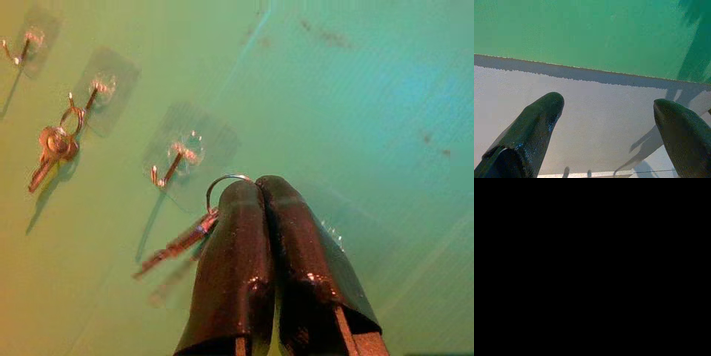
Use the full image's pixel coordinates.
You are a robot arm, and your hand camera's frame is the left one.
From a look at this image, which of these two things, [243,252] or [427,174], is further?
[427,174]

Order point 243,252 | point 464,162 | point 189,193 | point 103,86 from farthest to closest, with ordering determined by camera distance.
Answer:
1. point 103,86
2. point 189,193
3. point 464,162
4. point 243,252

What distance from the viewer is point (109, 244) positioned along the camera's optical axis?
0.18 m

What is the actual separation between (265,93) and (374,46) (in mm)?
51

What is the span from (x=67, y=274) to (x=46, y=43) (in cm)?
17.4

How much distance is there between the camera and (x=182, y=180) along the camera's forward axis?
159 millimetres

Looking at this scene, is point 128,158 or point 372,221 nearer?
point 372,221

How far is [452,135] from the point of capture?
11.1cm

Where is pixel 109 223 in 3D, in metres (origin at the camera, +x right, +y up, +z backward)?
(-0.077, -0.030, -0.181)

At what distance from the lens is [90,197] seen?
0.19 m

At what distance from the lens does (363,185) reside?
12.2cm

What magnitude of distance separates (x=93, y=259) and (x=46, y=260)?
0.156 ft

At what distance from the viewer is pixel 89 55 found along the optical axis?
206 millimetres

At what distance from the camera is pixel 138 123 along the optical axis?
179mm

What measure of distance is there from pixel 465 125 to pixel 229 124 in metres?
0.10

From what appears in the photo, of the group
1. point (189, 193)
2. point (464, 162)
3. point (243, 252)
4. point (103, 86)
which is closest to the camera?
point (243, 252)

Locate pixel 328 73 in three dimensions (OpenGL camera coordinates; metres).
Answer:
(0.041, 0.045, -0.133)

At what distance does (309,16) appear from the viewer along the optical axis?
5.48 inches

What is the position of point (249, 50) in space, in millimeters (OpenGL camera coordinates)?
(6, 64, -153)

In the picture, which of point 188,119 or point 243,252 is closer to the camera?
point 243,252

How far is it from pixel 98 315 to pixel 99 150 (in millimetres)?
101

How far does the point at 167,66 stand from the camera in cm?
17.3

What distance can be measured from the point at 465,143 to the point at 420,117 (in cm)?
1.8
